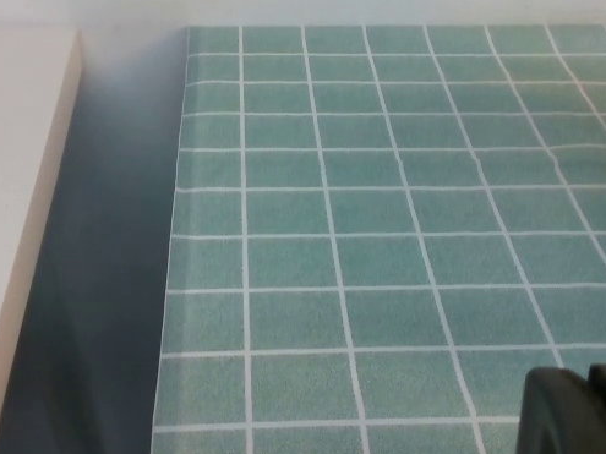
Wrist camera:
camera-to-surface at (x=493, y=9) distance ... 24 inches
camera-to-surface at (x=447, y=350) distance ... 14 inches
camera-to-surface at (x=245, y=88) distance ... 21 inches
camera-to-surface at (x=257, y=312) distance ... 15 inches
